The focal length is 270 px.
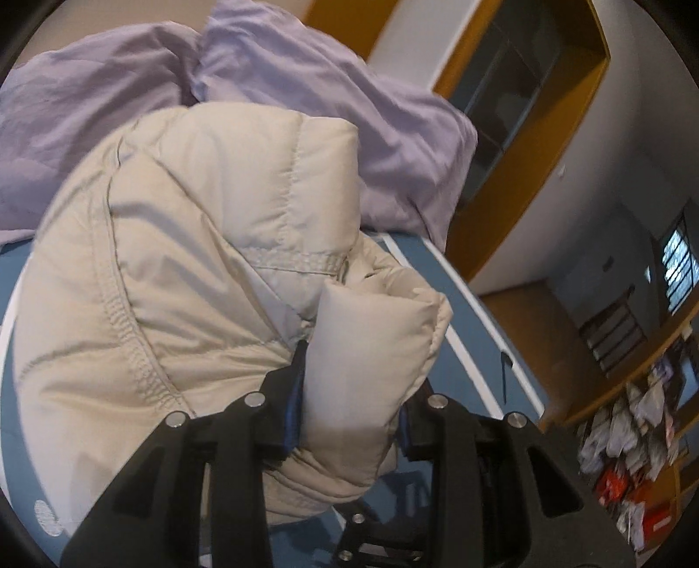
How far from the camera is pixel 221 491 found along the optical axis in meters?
0.040

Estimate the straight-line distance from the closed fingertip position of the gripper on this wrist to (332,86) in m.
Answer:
0.396

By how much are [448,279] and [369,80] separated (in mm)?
410

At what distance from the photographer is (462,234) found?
154.3 cm

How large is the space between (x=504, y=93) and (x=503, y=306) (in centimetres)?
158.1

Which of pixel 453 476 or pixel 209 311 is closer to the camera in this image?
pixel 453 476

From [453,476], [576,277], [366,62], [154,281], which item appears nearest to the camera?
[453,476]

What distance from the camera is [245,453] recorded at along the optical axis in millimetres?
52

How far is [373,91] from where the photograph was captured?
385 millimetres

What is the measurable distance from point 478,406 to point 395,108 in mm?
513

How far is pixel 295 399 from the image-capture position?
7.5 cm

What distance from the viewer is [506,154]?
119.3 cm

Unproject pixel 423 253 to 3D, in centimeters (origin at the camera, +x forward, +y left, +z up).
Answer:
(56.3, -16.1, 6.7)

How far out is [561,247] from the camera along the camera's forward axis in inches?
74.91

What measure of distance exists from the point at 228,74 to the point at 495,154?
140.9 cm

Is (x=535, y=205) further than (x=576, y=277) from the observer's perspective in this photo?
No

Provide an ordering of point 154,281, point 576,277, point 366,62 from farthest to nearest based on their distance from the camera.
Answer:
point 576,277
point 366,62
point 154,281

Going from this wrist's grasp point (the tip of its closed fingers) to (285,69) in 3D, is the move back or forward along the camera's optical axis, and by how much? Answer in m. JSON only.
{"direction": "forward", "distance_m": 0.161}

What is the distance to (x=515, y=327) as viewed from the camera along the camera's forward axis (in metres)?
1.763

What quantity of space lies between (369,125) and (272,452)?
466 millimetres

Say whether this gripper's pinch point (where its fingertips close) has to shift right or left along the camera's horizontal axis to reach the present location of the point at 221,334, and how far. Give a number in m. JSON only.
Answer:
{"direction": "left", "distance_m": 0.065}

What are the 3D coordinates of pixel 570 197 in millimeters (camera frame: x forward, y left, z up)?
(1283, -1494, 588)

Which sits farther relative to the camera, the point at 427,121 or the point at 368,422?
the point at 427,121

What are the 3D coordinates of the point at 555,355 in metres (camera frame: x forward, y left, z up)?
(1.749, -1.768, -0.605)

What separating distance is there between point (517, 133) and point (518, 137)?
0.97 inches

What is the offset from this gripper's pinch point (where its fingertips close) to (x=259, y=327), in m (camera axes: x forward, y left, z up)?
(0.003, 0.047, 0.013)

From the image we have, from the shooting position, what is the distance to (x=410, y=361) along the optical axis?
74 millimetres
